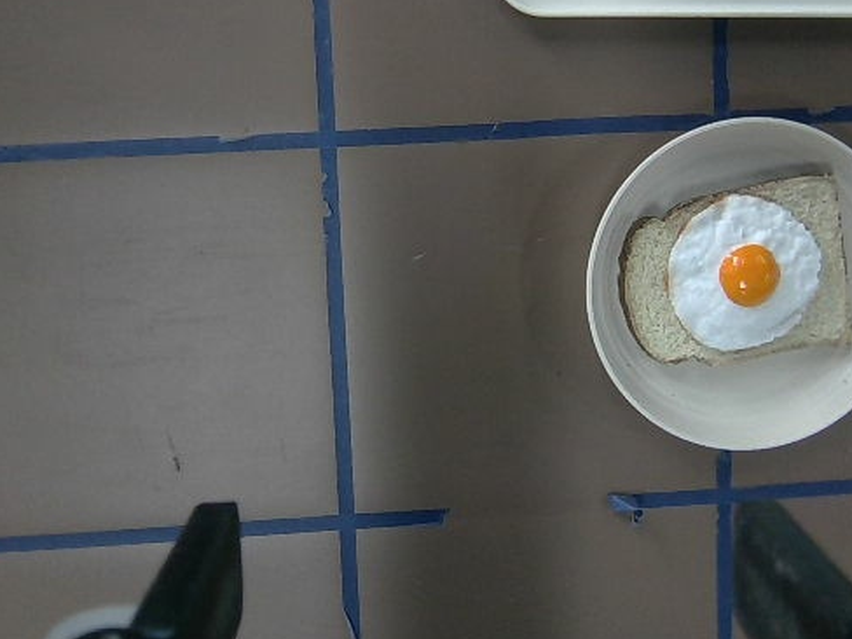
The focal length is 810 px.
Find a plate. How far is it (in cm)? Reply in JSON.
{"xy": [763, 402], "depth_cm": 50.3}
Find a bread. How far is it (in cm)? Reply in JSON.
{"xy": [809, 198], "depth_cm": 48.3}
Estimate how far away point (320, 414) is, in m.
0.500
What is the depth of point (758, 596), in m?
0.135
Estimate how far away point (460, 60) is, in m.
0.485
